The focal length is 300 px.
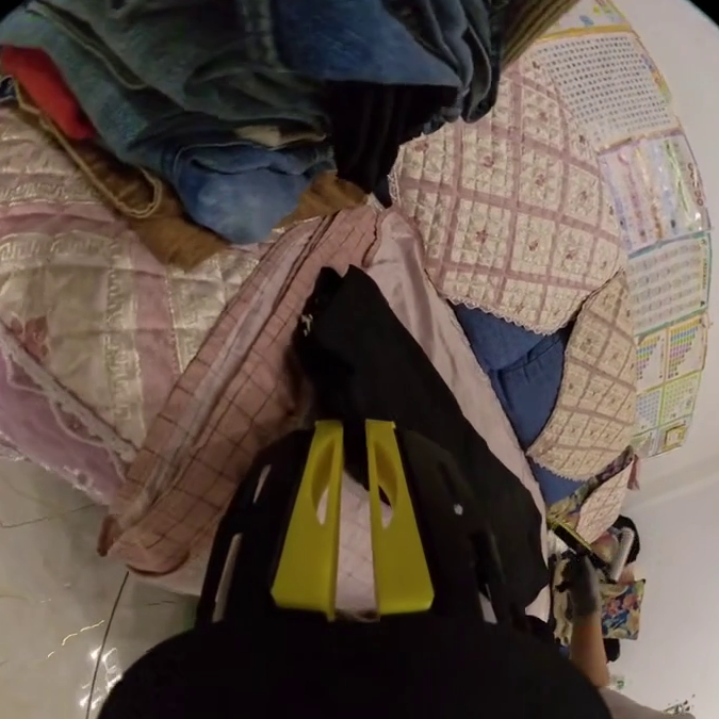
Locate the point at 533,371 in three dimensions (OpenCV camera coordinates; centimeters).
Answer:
(63.8, 2.0, 100.2)

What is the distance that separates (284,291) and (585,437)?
4.791 feet

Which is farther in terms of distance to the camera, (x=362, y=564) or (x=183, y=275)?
(x=362, y=564)

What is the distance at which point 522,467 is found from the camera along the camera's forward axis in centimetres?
103.6

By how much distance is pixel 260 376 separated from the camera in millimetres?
215

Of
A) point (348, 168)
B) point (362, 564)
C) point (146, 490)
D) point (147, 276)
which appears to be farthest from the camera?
point (348, 168)

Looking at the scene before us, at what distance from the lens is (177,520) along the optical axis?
157 mm

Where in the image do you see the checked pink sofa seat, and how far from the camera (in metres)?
(216, 403), 0.187 metres

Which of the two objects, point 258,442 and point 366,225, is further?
point 366,225

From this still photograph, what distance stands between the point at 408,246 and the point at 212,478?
60.6 cm

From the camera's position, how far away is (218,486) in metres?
0.17

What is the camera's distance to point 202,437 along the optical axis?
0.564ft

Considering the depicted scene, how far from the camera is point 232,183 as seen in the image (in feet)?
0.63

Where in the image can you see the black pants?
[397, 381]

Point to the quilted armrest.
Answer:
(35, 264)

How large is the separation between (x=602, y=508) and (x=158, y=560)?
2.46 meters

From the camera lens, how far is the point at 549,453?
1134 millimetres

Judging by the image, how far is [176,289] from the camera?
0.20 metres

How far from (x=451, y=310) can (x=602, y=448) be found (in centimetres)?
119.1

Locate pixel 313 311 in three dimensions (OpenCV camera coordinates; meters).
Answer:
(-0.044, -0.047, 0.292)
